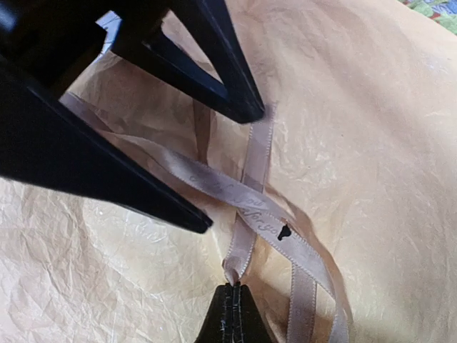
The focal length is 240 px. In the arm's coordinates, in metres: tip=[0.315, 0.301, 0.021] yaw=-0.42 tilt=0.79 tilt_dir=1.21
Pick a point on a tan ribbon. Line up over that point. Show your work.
Tan ribbon: at (260, 214)
Where the gripper would land: (233, 294)
Gap right in the picture ≈ 0.013 m
Gap up in the picture ≈ 0.034 m
Picture right, in the arm's axes = (cos(yaw), sin(yaw)) = (cos(-0.42), sin(-0.42)) = (0.913, -0.408)
Picture up, in the arm's axes = (-sin(yaw), cos(yaw)) = (0.408, 0.913)
Move = gap right · picture right + gap up · picture up = 0.013 · (0.913, -0.408) + 0.034 · (0.408, 0.913) = (0.026, 0.026) m
Target = tip + move = (0.315, 0.301) + (0.026, 0.026) = (0.341, 0.327) m
Distance to move = √(0.026² + 0.026²) = 0.037 m
Lined up already (within 0.02 m)? 0.037 ≥ 0.02, so no
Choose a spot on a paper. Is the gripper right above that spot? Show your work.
Paper: at (359, 74)
Where the gripper would land: (233, 294)
Gap right in the picture ≈ 0.075 m
Gap up in the picture ≈ 0.108 m
Picture right, in the arm's axes = (cos(yaw), sin(yaw)) = (cos(-0.42), sin(-0.42)) = (0.913, -0.408)
Picture up, in the arm's axes = (-sin(yaw), cos(yaw)) = (0.408, 0.913)
Move = gap right · picture right + gap up · picture up = 0.075 · (0.913, -0.408) + 0.108 · (0.408, 0.913) = (0.113, 0.068) m
Target = tip + move = (0.315, 0.301) + (0.113, 0.068) = (0.428, 0.369) m
Distance to move = √(0.113² + 0.068²) = 0.132 m
Lined up (within 0.02 m)? 0.132 ≥ 0.02, so no
